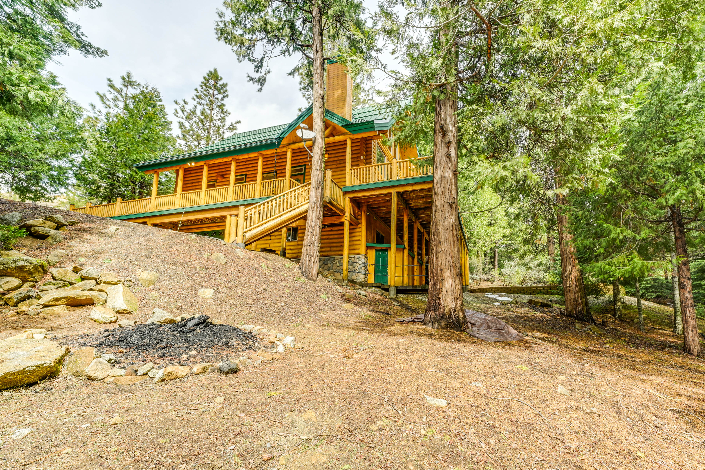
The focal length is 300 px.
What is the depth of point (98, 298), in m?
5.238
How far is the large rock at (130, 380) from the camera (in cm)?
312.3
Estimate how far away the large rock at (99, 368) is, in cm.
316.8
